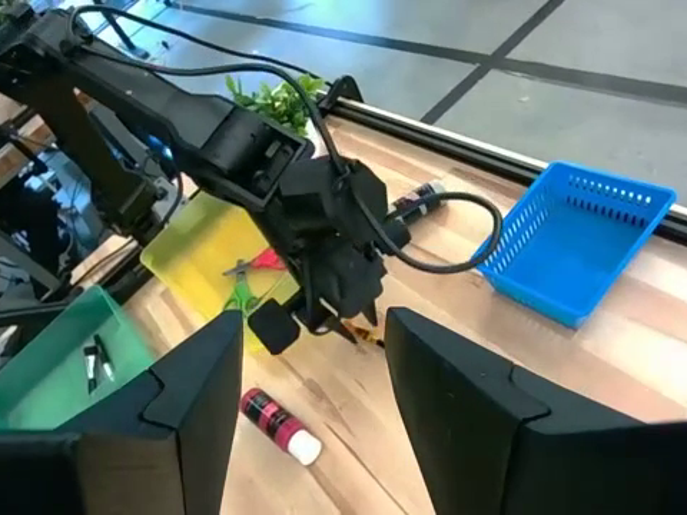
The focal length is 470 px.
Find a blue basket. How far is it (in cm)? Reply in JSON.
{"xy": [583, 221], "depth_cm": 48.9}
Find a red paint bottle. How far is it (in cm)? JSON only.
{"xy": [284, 428], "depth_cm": 47.2}
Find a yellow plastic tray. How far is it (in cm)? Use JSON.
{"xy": [211, 236], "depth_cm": 76.2}
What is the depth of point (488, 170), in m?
0.59
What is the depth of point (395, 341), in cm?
10.9
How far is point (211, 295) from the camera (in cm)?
68.3
